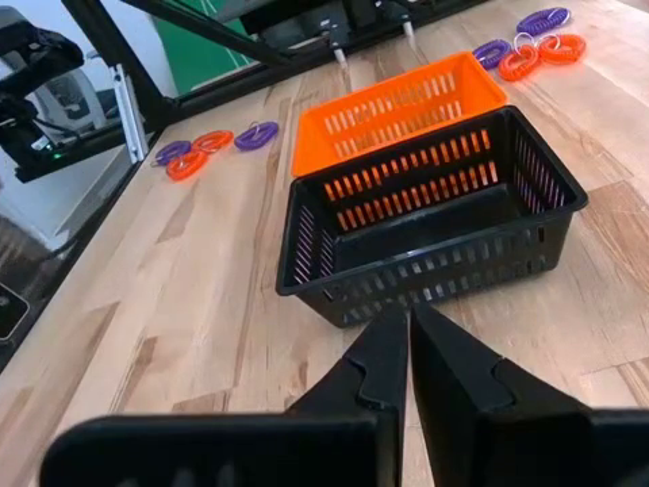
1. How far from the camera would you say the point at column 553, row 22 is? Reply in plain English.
Measured from the camera, the point at column 553, row 22 is 46.7 cm away.
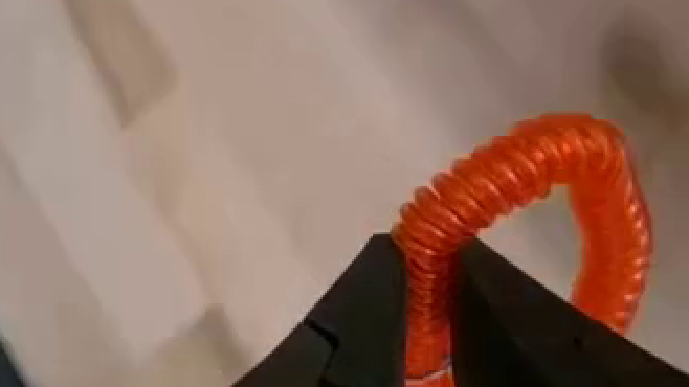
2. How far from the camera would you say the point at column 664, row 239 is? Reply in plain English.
Measured from the camera, the point at column 664, row 239 is 18.5 cm away.
